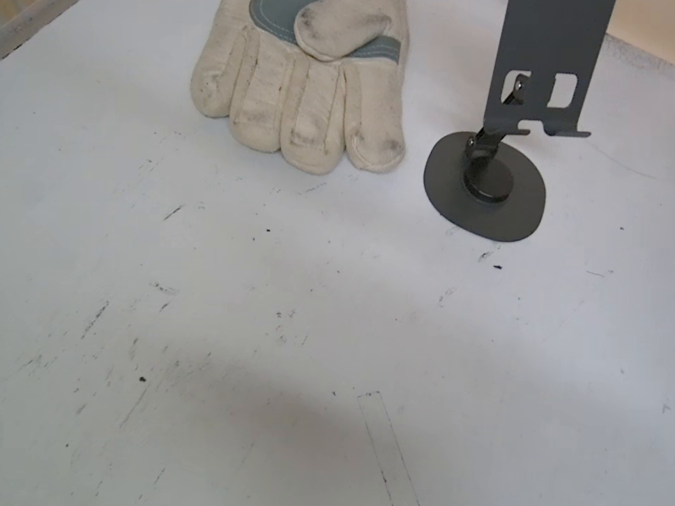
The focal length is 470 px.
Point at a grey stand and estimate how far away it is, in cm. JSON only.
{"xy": [553, 35], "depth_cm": 23.6}
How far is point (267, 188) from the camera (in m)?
0.277
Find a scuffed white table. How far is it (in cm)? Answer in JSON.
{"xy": [54, 325], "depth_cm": 22.2}
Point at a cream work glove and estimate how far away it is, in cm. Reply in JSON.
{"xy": [307, 56], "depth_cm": 31.1}
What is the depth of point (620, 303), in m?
0.285
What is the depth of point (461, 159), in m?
0.313
